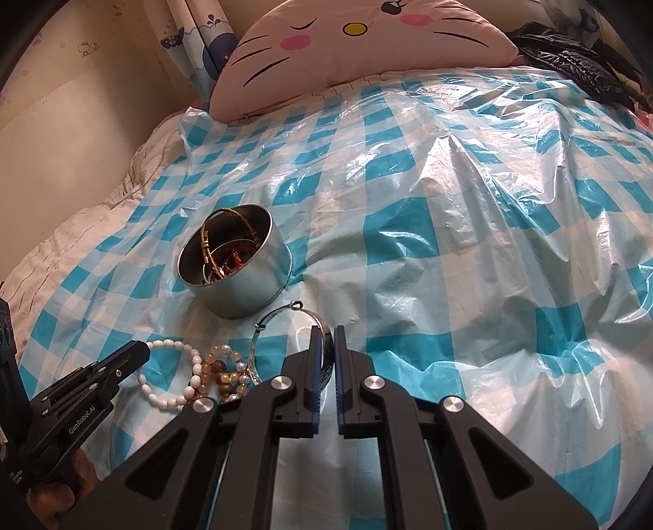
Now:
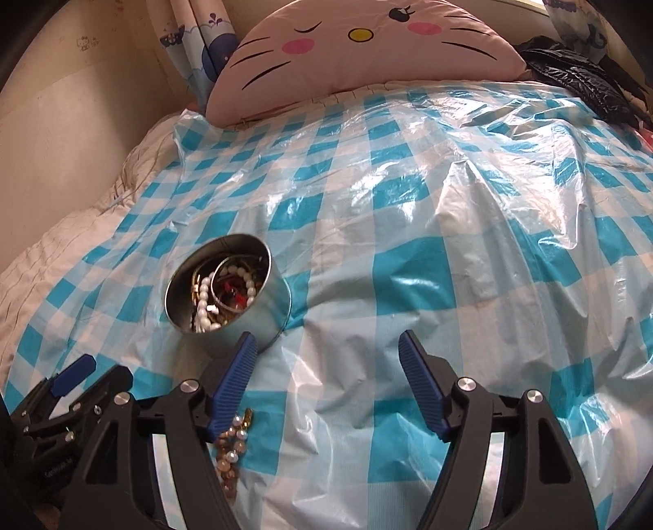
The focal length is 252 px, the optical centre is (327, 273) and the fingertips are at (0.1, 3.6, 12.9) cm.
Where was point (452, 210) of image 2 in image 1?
[435, 175]
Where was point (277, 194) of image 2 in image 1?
[279, 176]
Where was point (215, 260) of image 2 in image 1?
[224, 230]
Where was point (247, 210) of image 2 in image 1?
[252, 191]
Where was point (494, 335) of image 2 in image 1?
[476, 275]
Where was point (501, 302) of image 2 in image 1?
[480, 247]
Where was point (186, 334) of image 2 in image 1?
[197, 297]
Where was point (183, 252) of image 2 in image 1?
[193, 230]
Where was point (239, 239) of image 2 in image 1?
[245, 210]
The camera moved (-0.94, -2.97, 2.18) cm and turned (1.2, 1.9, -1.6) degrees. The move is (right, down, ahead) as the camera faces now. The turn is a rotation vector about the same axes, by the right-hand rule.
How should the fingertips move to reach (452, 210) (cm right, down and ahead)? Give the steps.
In image 1: (435, 175)
Lens distortion: large, but it has little effect on this depth
With the camera's turn undone = (435, 175) rotated by (-1.2, -1.9, 1.6) degrees = (427, 185)
Parallax in x = 427 - 452 = -25 px
Pixels from centre = 427 - 327 = 100 px
Depth = (focal length * move right - pixels from centre * move ahead) / parallax = (252 * (-0.94) - 100 * 2.18) / (-25) = (-236.88 - 218) / (-25) = -454.88 / (-25) = 18.2 cm
Right of the camera: about 10.2 cm
Down from the camera: about -5.1 cm
Offset = (right, down, depth) - fingertips = (10.2, -5.1, 18.2) - (0.1, 3.6, 12.9) = (10.1, -8.7, 5.3) cm
Would closing now pinch that exact spot? no
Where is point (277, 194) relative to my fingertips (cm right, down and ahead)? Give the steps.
In image 1: (279, 176)
Lens distortion: too large to triangulate
Depth: about 30.8 cm
Right of the camera: about -6.5 cm
Down from the camera: about -10.2 cm
Offset = (right, down, depth) - fingertips = (-6.5, -10.2, 30.8) - (0.1, 3.6, 12.9) = (-6.6, -13.8, 17.9) cm
Would closing now pinch that exact spot? no
